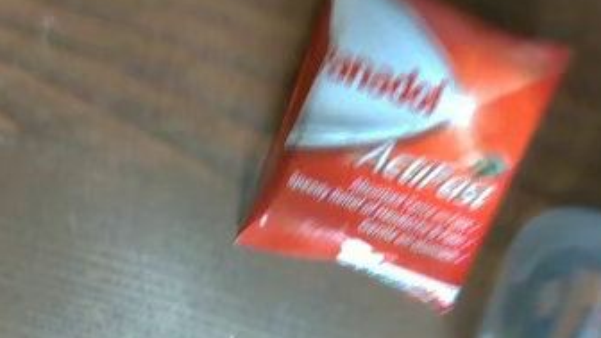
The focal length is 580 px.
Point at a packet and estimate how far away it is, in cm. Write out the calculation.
Position in the image: (423, 88)
Opposite edges: (357, 267), (454, 9)
Size in the image = √((454 − 357)² + (267 − 9)²) = 276 px
True size ≈ 7.6 cm
Distance from the camera = focal length × true size ÷ size in the image = 580 × 7.6 ÷ 276 = 16.0 cm
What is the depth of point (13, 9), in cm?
19.2
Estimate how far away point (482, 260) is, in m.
0.20
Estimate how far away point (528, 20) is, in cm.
18.8
